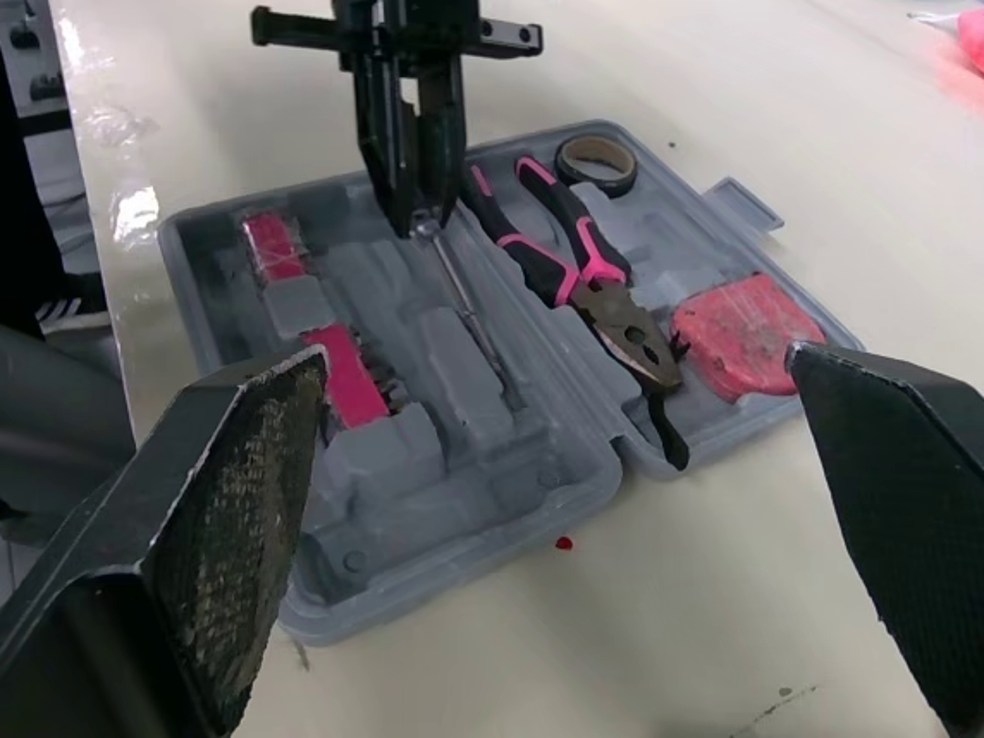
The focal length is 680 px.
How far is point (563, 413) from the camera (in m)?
0.248
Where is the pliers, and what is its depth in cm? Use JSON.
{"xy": [594, 286], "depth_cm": 29.5}
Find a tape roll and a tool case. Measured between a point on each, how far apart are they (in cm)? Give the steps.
Tape roll: pixel (580, 152), depth ≈ 36.0 cm
Tool case: pixel (430, 492), depth ≈ 23.0 cm
Gap in the image plane ≈ 16.3 cm
Depth gap = 36.0 - 23.0 = 13.0 cm
Distance = √(gap in the image plane² + depth gap²) = √(16.3² + 13.0²) = 20.8 cm
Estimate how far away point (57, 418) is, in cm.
38.0
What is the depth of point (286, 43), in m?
0.256
